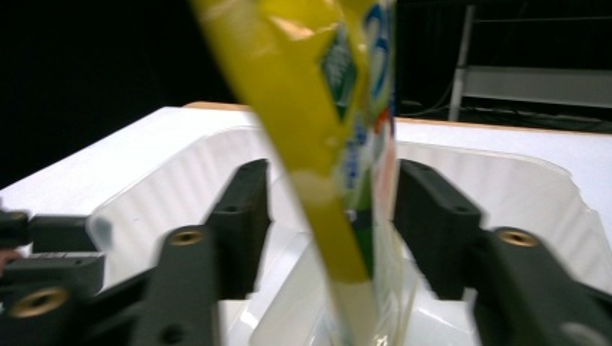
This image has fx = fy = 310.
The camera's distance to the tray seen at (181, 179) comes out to 22.6 cm.
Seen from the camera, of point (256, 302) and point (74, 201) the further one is point (74, 201).
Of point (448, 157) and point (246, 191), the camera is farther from point (448, 157).
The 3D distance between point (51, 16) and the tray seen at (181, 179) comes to 102.1 cm.
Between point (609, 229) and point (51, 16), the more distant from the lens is point (51, 16).
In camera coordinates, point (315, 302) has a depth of 21.1 cm.
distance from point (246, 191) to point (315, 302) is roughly 15.4 cm
